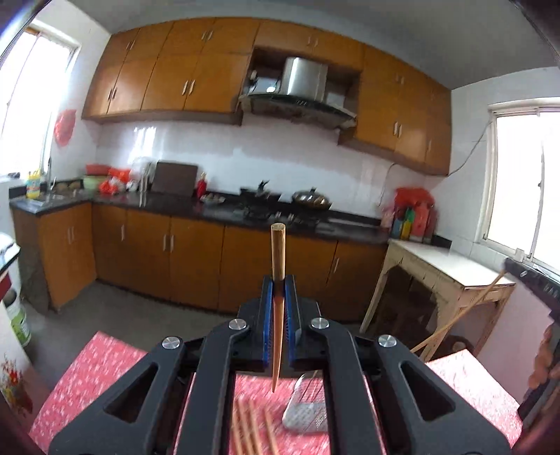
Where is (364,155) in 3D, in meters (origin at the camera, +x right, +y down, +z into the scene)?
(0.813, -0.687, 1.884)

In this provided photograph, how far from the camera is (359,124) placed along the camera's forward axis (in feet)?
4.769

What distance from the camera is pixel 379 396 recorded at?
0.049 meters

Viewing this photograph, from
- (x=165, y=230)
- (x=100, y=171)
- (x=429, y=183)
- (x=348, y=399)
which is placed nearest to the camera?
(x=348, y=399)

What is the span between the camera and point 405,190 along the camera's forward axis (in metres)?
1.905

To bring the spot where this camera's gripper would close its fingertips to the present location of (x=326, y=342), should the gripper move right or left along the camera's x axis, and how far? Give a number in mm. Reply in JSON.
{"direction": "right", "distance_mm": 17}

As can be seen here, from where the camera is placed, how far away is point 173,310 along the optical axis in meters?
1.402

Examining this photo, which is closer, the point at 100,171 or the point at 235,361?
the point at 235,361

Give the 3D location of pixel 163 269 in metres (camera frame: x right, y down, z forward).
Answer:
(-0.841, 0.303, 1.385)

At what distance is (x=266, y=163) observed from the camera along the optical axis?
6.027 ft

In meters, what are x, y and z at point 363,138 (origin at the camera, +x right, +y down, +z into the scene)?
(0.653, -0.692, 1.483)

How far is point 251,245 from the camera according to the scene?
4.575 feet

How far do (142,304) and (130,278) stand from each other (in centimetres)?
23.3

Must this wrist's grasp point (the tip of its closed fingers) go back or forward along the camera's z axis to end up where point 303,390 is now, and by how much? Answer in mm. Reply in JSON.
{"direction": "forward", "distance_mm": 245}

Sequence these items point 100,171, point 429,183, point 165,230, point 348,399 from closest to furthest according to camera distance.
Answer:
point 348,399, point 165,230, point 100,171, point 429,183

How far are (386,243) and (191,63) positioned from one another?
81.21 inches

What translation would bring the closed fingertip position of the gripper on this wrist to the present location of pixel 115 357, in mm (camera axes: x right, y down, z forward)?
(-379, 267, 190)

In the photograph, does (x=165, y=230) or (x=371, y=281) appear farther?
(x=371, y=281)

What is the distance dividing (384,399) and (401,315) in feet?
4.593

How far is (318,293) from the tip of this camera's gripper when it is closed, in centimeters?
149.7

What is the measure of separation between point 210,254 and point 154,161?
1138mm

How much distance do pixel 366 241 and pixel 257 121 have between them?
134.6cm

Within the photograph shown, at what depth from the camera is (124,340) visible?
93.7 centimetres

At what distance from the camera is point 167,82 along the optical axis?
4.099 feet

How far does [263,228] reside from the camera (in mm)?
1375

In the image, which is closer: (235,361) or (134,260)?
(235,361)

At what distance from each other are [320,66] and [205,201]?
1480mm
